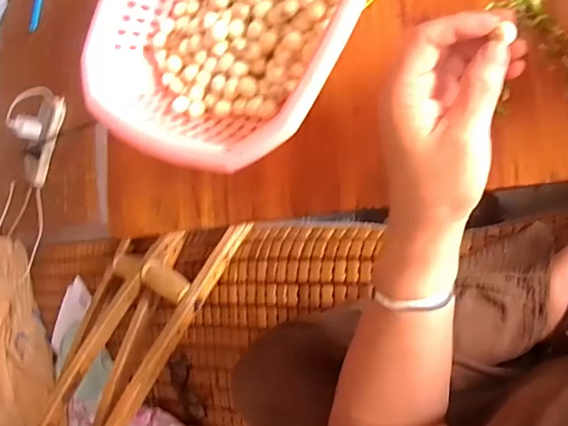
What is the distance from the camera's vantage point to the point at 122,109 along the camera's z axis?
1.362ft

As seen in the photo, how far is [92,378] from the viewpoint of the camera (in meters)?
0.903

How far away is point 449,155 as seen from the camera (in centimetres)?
26.2

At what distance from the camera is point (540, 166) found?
0.973 ft

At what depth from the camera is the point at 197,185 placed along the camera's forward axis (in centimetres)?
45.0

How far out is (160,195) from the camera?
0.476 meters

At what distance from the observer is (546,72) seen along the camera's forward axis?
29.7 cm

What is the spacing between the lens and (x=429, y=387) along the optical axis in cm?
37.1

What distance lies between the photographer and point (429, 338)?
13.98 inches
